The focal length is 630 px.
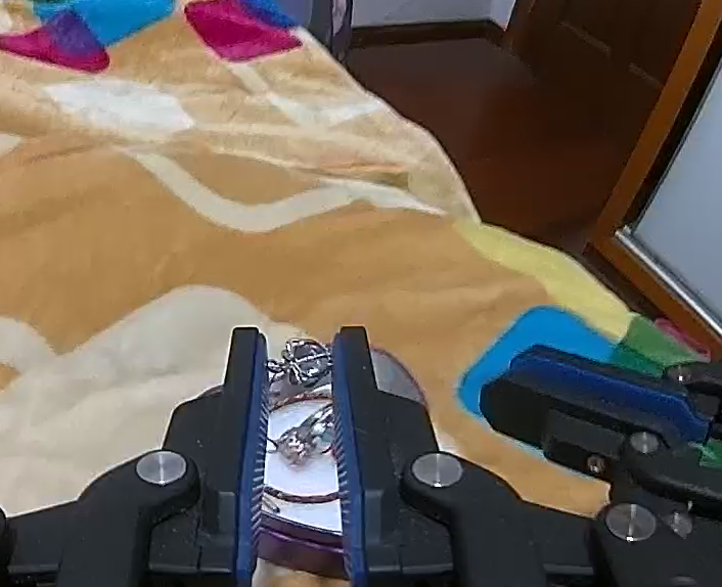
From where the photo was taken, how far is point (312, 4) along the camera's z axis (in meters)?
1.340

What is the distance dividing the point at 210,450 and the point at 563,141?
186.6 cm

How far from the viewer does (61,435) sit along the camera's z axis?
0.786ft

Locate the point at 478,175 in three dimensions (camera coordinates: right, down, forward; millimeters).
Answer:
(296, -289, 1539)

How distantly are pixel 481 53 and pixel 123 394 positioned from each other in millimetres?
2111

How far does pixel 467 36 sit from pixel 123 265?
7.054ft

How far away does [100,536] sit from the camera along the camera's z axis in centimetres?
6.8

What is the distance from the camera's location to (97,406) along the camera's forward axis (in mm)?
256

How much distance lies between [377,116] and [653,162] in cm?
78.9

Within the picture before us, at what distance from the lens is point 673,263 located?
124.5 centimetres

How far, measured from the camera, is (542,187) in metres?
1.569

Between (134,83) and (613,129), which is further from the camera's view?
(613,129)

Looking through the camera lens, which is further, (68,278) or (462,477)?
(68,278)

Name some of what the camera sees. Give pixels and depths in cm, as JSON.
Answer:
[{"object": "small silver earring", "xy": [298, 357], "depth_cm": 27.6}]

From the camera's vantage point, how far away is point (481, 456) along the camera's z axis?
277 mm

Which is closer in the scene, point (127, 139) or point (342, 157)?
point (127, 139)

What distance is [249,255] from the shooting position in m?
0.327

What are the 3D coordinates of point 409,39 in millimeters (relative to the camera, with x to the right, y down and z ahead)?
(175, -847, 1993)
